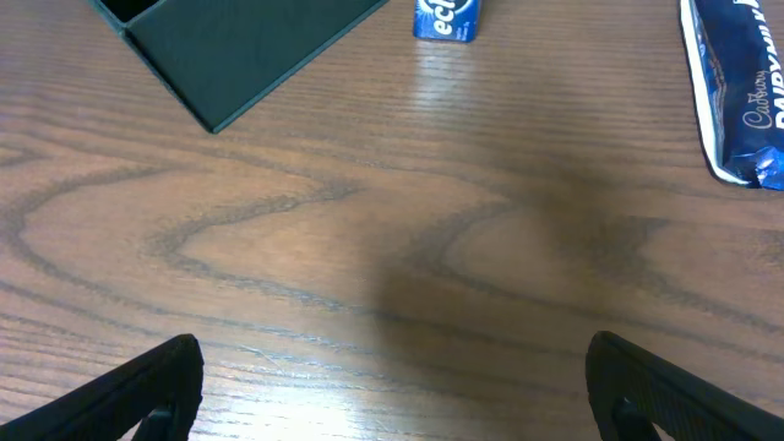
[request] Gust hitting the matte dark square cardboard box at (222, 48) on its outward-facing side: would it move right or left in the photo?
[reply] Right.
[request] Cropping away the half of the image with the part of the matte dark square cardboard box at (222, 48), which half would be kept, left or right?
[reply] Right.
